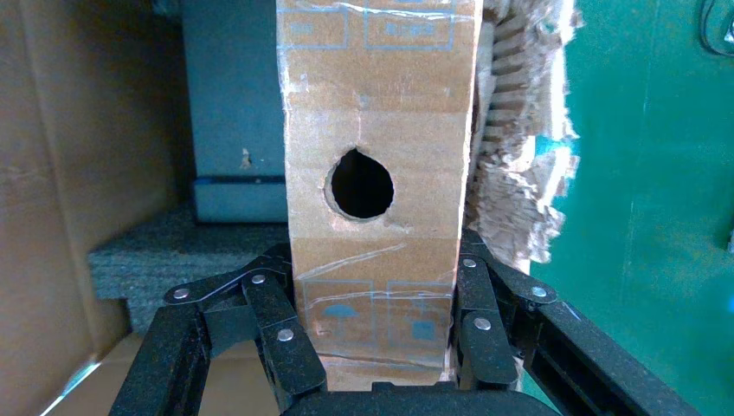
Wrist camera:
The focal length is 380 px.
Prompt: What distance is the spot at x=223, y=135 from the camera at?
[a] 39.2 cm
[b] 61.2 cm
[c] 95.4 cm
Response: [a] 39.2 cm

